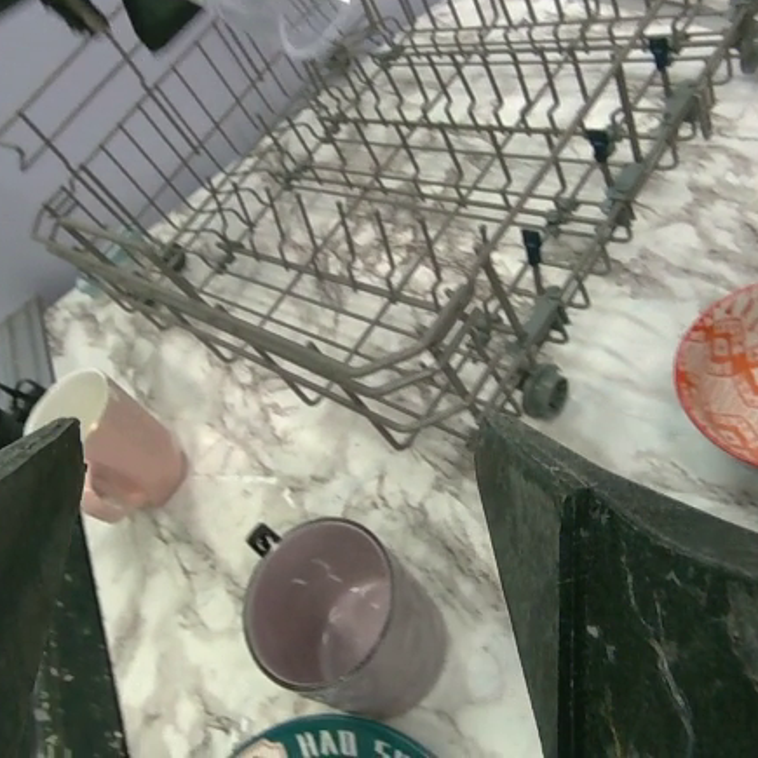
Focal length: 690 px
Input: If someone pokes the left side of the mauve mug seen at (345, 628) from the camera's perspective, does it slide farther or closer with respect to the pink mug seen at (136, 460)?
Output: Farther.
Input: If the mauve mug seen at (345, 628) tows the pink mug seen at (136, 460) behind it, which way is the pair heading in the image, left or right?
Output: Right.
